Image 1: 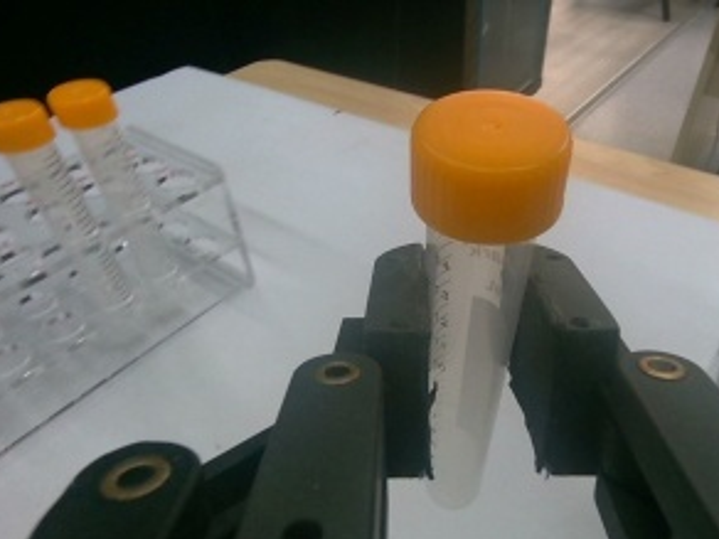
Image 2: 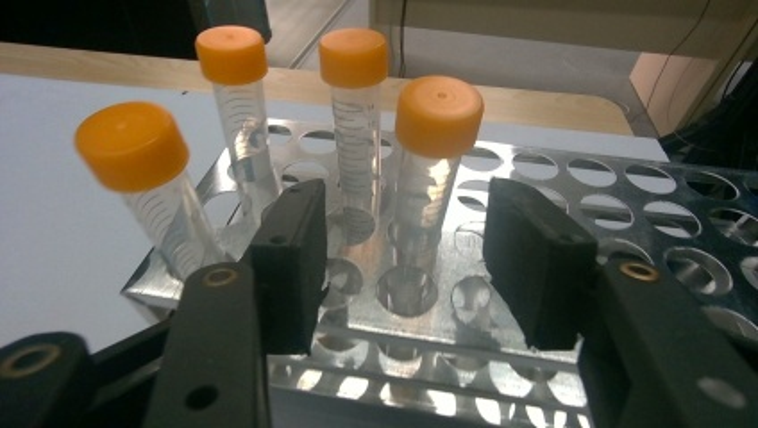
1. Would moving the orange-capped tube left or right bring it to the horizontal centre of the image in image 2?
right
